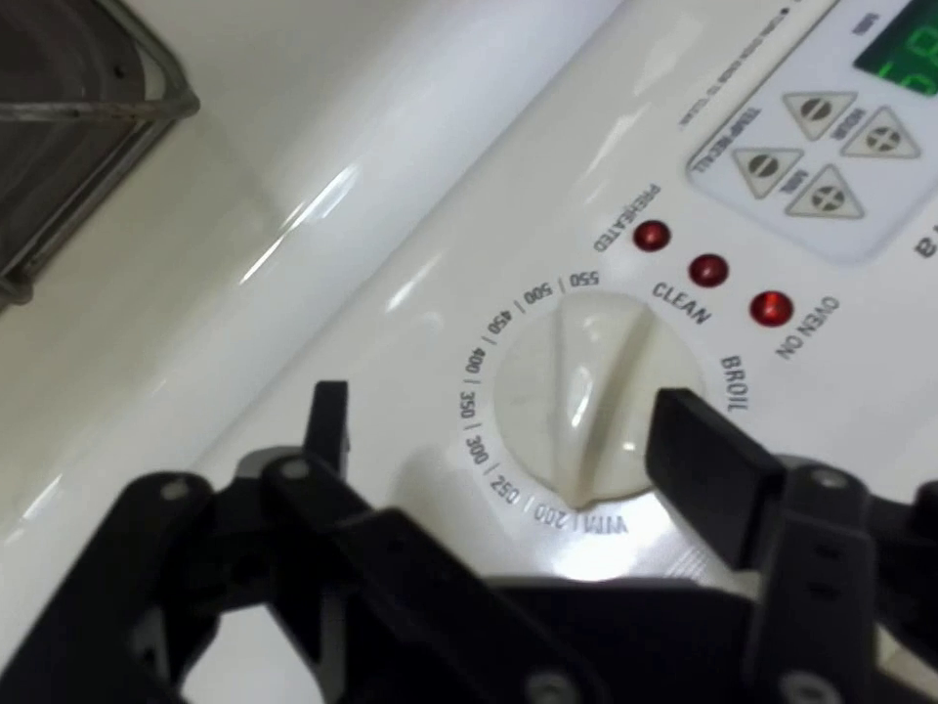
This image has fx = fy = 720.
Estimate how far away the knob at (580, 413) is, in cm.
18.6
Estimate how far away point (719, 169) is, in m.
0.199
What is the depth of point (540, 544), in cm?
18.3
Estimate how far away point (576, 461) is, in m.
0.180
